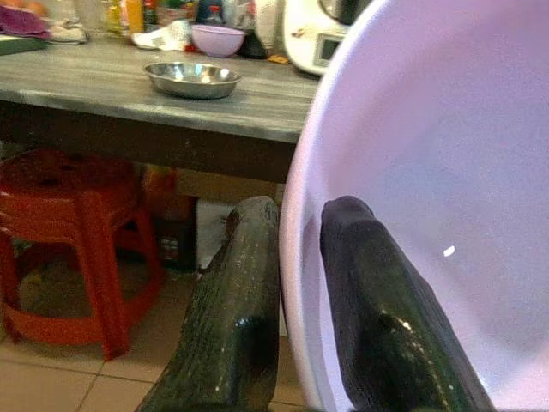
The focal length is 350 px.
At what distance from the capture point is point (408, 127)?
110mm

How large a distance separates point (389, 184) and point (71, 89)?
0.52 metres

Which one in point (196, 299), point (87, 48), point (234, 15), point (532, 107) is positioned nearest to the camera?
point (196, 299)

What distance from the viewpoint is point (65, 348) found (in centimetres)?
91.7

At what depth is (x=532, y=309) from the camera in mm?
121

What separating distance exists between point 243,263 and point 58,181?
88.4 cm

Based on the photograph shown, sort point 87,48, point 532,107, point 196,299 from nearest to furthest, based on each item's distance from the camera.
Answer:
1. point 196,299
2. point 532,107
3. point 87,48

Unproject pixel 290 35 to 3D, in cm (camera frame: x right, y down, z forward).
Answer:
(3.5, -37.8, 79.2)

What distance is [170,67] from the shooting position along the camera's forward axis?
59.5cm

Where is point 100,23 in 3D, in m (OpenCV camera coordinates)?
(-0.466, -0.475, 0.925)

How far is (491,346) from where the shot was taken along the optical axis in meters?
0.12

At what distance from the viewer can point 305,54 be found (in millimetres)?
781

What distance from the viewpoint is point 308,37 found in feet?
2.59

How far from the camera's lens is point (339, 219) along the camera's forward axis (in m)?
0.08

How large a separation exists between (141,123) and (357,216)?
0.46 m

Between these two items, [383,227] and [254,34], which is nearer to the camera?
[383,227]

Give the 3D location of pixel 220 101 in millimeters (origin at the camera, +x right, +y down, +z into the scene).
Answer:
(-85, -153, 534)

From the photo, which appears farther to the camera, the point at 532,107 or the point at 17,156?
the point at 17,156

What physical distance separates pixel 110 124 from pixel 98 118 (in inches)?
0.69

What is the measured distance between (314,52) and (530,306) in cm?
75.7

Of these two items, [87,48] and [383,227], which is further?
[87,48]

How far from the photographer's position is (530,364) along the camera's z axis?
11.8cm

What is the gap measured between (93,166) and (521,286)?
0.92m
